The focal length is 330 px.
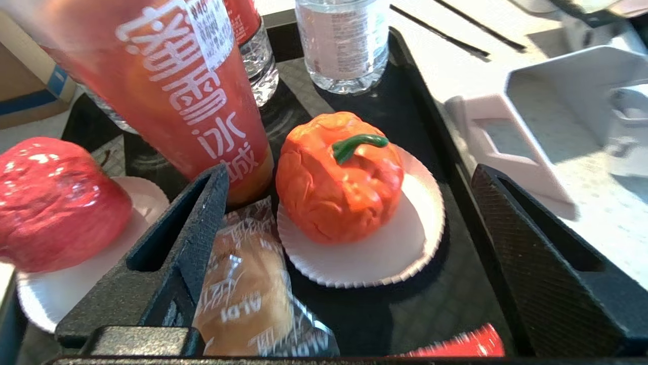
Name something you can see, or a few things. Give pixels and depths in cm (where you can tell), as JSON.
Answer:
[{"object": "black tray", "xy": [430, 127], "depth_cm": 24.1}, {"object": "pale worktop", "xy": [586, 213]}, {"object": "green stem", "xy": [345, 148], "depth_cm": 16.8}, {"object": "clear plastic water bottle", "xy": [341, 42]}, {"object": "white fluted paper liner", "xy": [400, 248], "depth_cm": 19.2}]

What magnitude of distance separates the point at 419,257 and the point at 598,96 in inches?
6.18

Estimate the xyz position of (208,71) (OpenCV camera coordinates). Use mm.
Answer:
(-51, -47, 144)

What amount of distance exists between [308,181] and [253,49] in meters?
0.124

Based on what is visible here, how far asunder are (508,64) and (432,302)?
0.693 ft

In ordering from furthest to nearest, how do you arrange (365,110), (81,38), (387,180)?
(365,110) → (387,180) → (81,38)

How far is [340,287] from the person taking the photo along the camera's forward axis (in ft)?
0.615

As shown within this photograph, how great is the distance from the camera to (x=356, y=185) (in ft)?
0.545

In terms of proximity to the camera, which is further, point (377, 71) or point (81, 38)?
point (377, 71)

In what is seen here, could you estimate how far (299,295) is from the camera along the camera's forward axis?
0.186 metres

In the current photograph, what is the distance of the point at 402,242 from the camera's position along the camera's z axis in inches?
7.64

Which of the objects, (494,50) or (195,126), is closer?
(195,126)

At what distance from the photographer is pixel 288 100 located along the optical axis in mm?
272

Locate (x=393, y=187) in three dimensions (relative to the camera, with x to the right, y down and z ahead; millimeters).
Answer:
(35, 4, 172)

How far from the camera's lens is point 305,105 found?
0.879ft

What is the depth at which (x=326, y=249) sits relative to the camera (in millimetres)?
195

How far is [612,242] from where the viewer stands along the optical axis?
19.2cm

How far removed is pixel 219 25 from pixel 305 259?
0.126 metres
